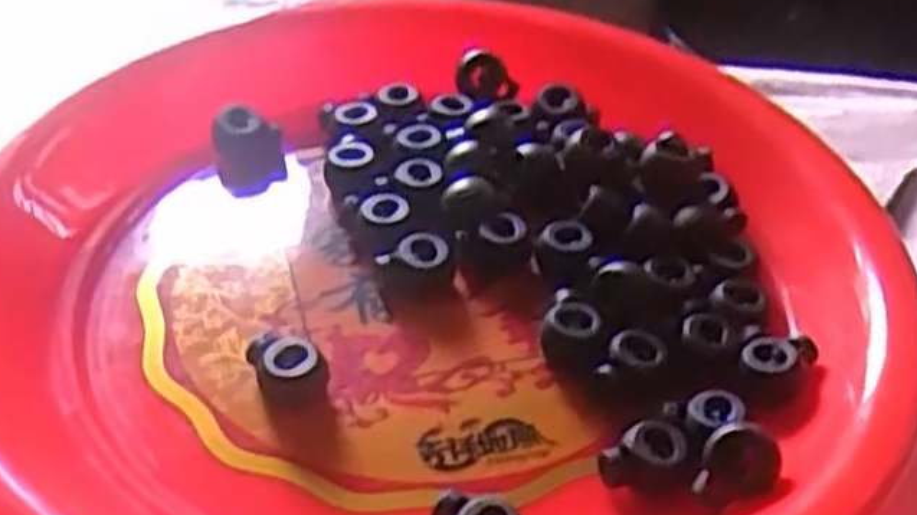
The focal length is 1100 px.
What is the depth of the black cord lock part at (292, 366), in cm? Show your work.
Edge pixels: (248, 363), (327, 363)
True size ≈ 2.0 cm
Size in pixels = 327 - 248 = 79 px
Depth = focal length · true size / size in pixels = 1100 · 2.0 / 79 = 27.8 cm
